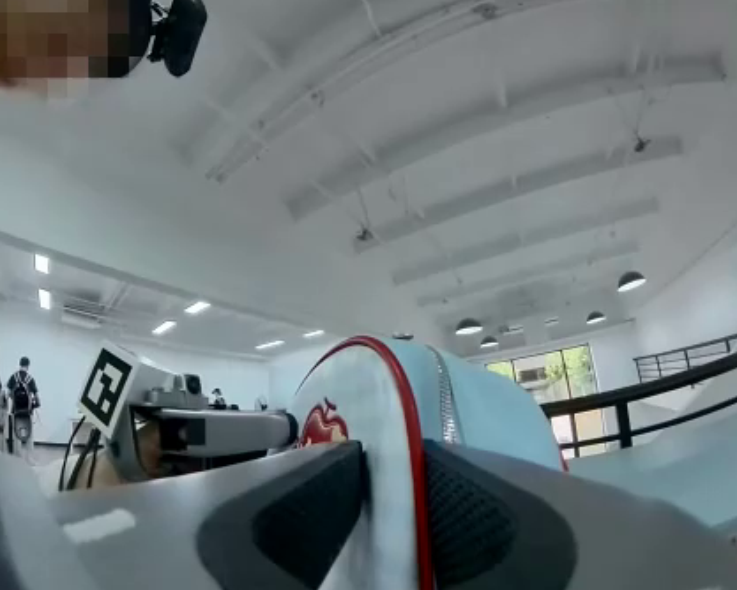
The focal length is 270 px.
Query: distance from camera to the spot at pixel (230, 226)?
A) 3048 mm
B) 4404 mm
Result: A)
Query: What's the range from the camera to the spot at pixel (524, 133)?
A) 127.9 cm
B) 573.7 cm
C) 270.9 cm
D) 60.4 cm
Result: C)
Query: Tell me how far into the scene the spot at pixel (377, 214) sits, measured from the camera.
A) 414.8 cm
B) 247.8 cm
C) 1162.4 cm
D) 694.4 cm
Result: A)
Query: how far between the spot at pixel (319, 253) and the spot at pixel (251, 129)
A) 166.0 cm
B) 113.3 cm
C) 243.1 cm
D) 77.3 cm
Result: C)
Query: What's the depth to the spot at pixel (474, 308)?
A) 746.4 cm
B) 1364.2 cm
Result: A)
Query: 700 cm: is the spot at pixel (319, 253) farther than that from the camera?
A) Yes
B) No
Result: B)
